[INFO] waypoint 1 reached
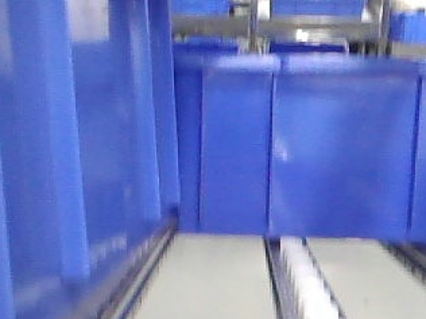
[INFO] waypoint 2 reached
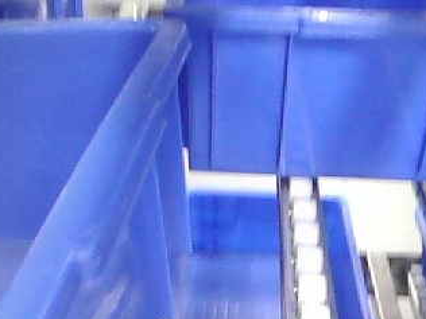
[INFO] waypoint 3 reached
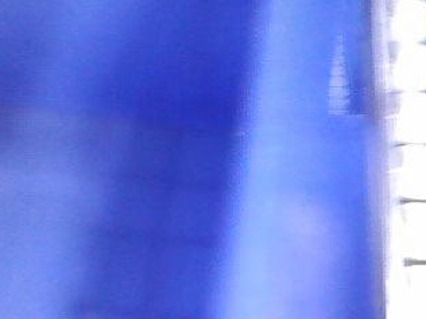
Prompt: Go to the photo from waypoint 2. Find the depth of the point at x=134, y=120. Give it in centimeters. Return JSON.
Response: {"estimate_cm": 30.2}

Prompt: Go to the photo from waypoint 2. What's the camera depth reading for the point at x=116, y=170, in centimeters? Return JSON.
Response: {"estimate_cm": 26.8}

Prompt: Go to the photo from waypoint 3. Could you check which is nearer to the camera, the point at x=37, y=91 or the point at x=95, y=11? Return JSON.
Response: {"estimate": "point at x=95, y=11"}

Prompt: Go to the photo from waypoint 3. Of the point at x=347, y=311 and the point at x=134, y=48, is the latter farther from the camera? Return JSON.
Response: {"estimate": true}

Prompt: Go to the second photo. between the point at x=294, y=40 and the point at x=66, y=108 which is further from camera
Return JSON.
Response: {"estimate": "point at x=294, y=40"}

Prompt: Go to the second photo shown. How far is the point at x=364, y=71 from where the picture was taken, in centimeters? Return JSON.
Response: {"estimate_cm": 59.3}

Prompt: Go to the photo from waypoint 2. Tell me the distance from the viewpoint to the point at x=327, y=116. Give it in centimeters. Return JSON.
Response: {"estimate_cm": 61.7}

